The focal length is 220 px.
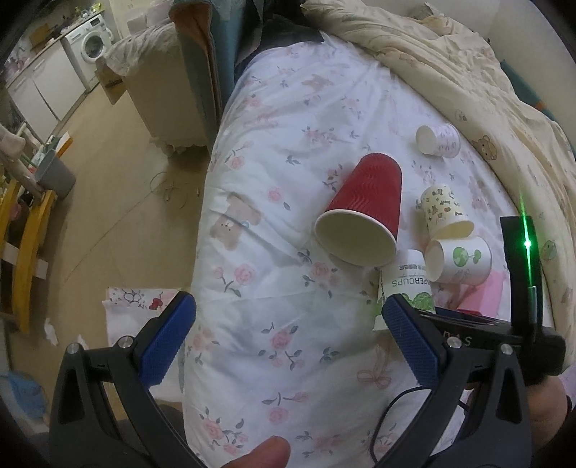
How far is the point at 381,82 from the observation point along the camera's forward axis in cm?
39.6

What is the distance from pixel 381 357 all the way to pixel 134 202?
3.208 feet

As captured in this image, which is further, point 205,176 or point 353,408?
point 205,176

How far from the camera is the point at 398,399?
184 mm

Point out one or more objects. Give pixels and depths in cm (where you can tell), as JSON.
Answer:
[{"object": "small pink-print cup", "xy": [439, 139], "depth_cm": 28.9}, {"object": "red ribbed cup", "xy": [364, 211], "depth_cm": 18.2}, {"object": "floral bed sheet", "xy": [273, 274], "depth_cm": 22.6}, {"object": "beige duvet", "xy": [468, 72]}]

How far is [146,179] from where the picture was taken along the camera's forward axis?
2.639 ft

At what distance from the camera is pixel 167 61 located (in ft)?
1.23

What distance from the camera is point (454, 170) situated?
334mm

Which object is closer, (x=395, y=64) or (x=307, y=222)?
(x=307, y=222)

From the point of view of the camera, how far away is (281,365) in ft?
0.63

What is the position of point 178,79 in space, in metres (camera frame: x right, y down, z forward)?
(-0.307, -0.419, 0.450)

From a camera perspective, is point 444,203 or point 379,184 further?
point 444,203

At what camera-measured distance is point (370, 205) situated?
0.615 feet

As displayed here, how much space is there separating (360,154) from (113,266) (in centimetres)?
91.9

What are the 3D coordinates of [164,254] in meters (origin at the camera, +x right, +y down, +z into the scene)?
(-0.451, 0.084, 0.705)

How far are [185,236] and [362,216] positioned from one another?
0.70 m

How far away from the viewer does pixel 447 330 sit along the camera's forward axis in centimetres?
10.9

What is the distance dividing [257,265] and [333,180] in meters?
0.15
